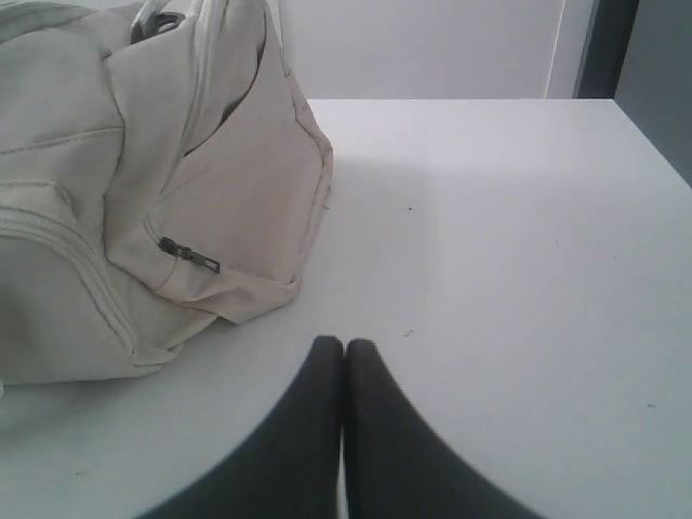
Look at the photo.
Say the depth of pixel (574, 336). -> Approximately 35.6 cm.
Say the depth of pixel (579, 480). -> Approximately 27.5 cm.
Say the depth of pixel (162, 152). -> Approximately 27.7 cm.
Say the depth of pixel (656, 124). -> Approximately 103.2 cm.
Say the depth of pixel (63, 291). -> Approximately 26.5 cm.
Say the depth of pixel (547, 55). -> Approximately 102.1 cm.
